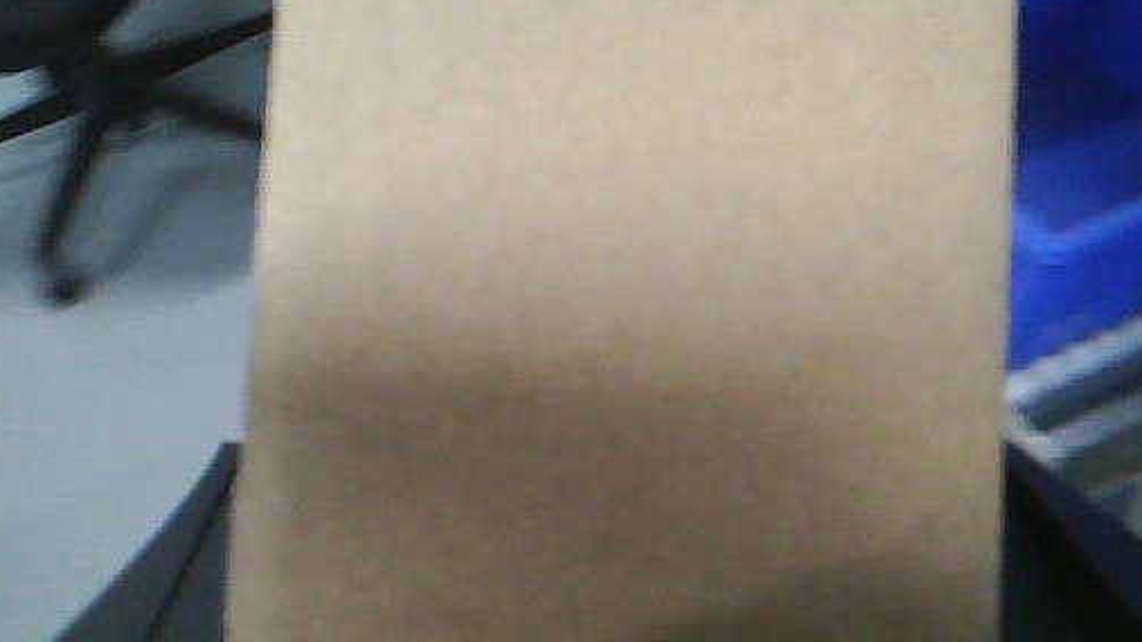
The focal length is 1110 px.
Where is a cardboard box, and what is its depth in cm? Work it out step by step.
Position in the image: (631, 156)
Edge pixels: (257, 235), (1007, 256)
Apparent span = √((1007 - 257)² + (256 - 235)²) = 750 px
True span ≈ 5.2 cm
Depth = focal length · true span / apparent span = 1110 · 5.2 / 750 = 7.7 cm
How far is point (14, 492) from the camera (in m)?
1.326
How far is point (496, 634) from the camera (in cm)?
7.7
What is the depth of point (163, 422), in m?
1.381
